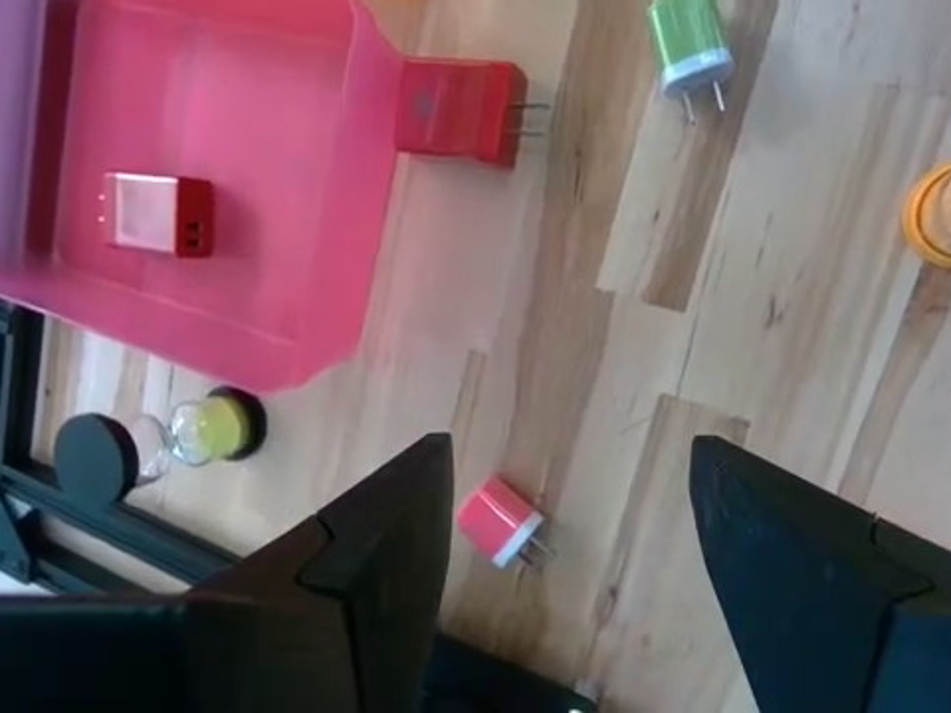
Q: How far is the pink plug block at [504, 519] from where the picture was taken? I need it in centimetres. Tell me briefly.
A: Somewhere near 31.4 centimeters.
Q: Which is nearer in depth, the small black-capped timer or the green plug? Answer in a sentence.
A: The green plug sits closer.
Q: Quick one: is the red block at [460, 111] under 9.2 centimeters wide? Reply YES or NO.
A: YES.
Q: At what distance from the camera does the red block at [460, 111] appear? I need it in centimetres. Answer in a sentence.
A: The camera is 30.0 centimeters from the red block at [460, 111].
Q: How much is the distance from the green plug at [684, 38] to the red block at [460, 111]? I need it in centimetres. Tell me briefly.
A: Somewhere around 10.3 centimeters.
